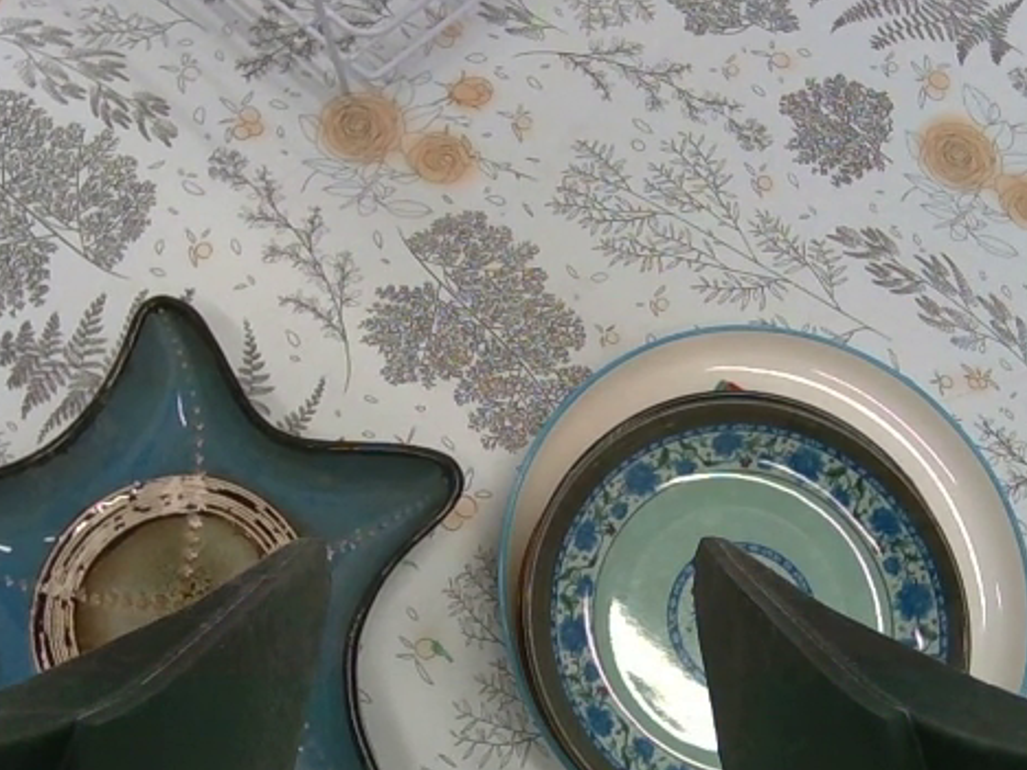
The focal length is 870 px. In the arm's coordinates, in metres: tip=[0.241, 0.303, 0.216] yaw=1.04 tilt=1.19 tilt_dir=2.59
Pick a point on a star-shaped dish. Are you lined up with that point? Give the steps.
Star-shaped dish: at (12, 569)
Spot straight below the gripper: (489, 655)
Offset right in the picture: about -0.180 m
Offset up in the picture: about 0.029 m
Picture right, in the arm's axes = (cos(yaw), sin(yaw)) = (cos(1.04), sin(1.04)) = (0.506, 0.862)
Picture up, in the arm's axes = (-sin(yaw), cos(yaw)) = (-0.862, 0.506)
Move = offset right * picture right + offset up * picture up = -0.180 * (0.506, 0.862) + 0.029 * (-0.862, 0.506) = (-0.116, -0.140) m
New position = tip + move = (0.241, 0.303) + (-0.116, -0.140) = (0.125, 0.163) m
Distance to move = sqrt((-0.116)^2 + (-0.140)^2) = 0.182 m
Lined up (within 0.02 m)? 0.182 >= 0.02, so no
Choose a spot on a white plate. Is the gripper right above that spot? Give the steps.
White plate: at (826, 374)
Spot straight below the gripper: (489, 655)
Offset right in the picture: about 0.135 m
Offset up in the picture: about 0.109 m
Picture right, in the arm's axes = (cos(yaw), sin(yaw)) = (cos(1.04), sin(1.04)) = (0.506, 0.862)
Picture up, in the arm's axes = (-sin(yaw), cos(yaw)) = (-0.862, 0.506)
Move = offset right * picture right + offset up * picture up = 0.135 * (0.506, 0.862) + 0.109 * (-0.862, 0.506) = (-0.026, 0.172) m
New position = tip + move = (0.241, 0.303) + (-0.026, 0.172) = (0.215, 0.475) m
Distance to move = sqrt((-0.026)^2 + 0.172^2) = 0.174 m
Lined up (within 0.02 m)? 0.174 >= 0.02, so no
